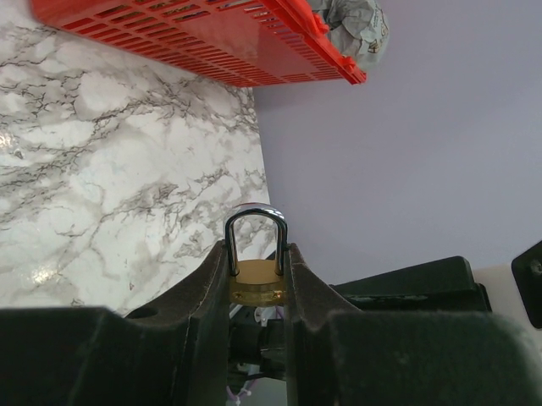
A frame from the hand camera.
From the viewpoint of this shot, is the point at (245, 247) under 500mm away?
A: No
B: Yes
A
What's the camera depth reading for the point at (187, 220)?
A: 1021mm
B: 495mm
B
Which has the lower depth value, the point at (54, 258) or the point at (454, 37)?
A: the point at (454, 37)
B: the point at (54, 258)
B
